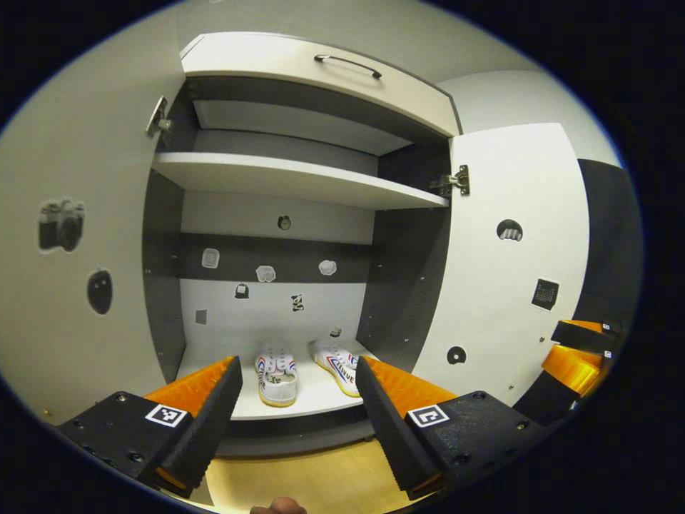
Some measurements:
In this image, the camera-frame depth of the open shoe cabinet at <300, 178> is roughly 299 mm.
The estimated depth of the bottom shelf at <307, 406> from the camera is 327 mm.
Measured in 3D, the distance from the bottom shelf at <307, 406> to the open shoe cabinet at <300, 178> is 434 mm.
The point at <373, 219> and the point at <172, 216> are 462 mm apart.
